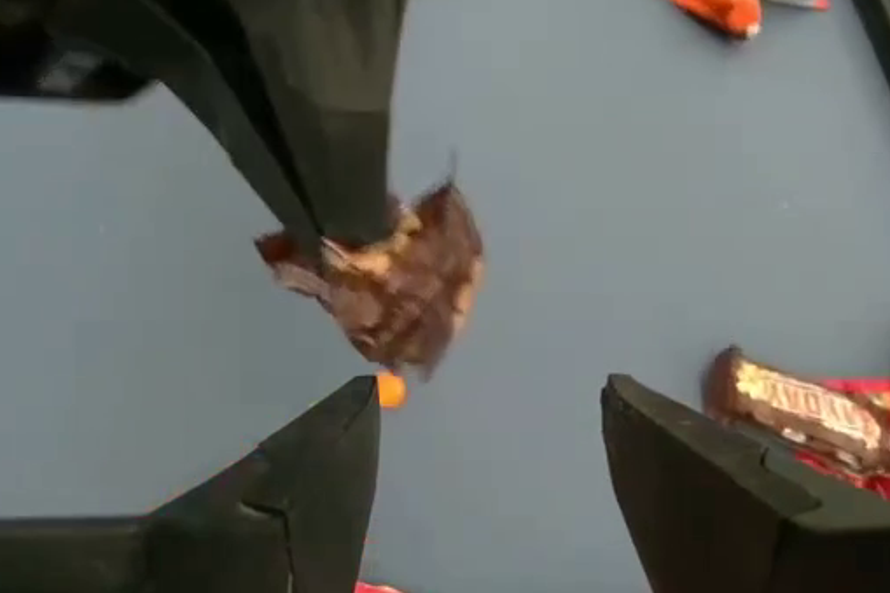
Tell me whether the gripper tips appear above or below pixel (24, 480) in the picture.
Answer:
above
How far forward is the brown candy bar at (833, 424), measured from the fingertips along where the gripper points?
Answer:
12.8 centimeters
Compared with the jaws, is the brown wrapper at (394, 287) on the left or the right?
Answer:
left
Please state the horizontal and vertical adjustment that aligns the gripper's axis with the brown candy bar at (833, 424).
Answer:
17.2 centimeters to the right, 8.9 centimeters down
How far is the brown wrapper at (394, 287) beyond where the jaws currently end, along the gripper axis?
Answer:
0.9 centimeters
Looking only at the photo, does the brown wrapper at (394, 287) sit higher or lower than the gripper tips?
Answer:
higher
